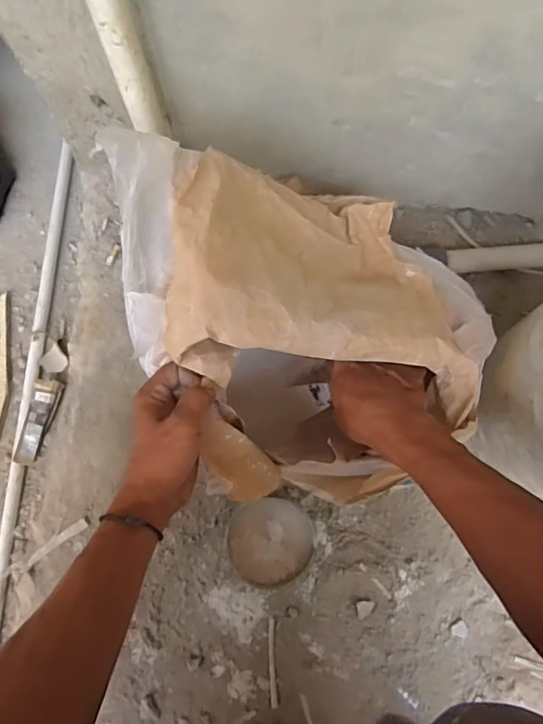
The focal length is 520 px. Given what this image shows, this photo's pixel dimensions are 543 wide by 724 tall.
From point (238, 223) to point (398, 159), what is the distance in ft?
0.902

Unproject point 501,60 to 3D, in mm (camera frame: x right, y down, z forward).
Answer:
(218, -286, 499)

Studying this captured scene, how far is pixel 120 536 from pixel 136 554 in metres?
0.019

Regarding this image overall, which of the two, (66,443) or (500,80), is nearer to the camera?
(500,80)

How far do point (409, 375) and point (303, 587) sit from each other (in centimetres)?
30.7

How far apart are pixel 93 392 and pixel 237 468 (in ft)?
0.881

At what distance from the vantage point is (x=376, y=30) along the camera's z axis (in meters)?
0.480

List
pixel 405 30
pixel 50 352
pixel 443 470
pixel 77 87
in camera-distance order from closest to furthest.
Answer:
pixel 443 470
pixel 405 30
pixel 77 87
pixel 50 352

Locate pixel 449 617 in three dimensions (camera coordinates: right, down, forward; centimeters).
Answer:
(21.8, 31.3, 62.8)

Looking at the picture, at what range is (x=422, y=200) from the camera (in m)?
0.727

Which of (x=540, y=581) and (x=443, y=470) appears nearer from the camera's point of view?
(x=540, y=581)

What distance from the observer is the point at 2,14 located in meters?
0.496

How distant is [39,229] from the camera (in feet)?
2.578

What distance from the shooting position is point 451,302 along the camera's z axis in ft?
1.841

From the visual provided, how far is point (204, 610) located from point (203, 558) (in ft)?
0.200

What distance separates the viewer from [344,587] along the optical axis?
0.636 meters

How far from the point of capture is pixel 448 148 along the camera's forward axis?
0.622m

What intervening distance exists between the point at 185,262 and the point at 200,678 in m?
0.491

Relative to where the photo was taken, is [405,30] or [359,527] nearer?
[405,30]

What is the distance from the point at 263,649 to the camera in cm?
61.9

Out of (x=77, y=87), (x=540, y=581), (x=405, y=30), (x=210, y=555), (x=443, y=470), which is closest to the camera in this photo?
(x=540, y=581)

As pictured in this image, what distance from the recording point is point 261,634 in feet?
2.046

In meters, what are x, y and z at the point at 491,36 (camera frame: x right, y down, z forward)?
(0.198, -0.293, 0.473)
